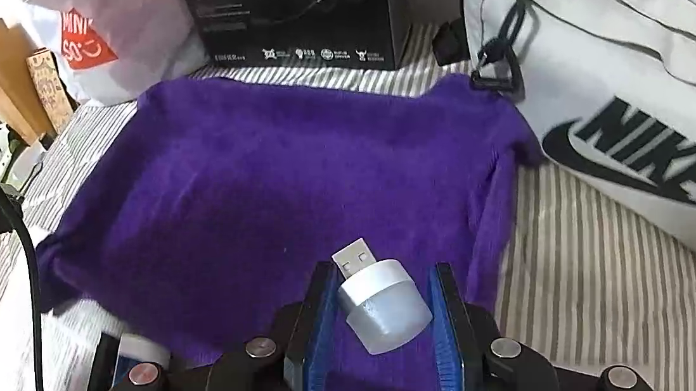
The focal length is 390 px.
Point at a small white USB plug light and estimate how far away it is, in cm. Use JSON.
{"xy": [385, 304], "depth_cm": 10.4}
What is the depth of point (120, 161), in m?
0.298
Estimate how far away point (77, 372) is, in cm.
20.2
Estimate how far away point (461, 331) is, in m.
0.081
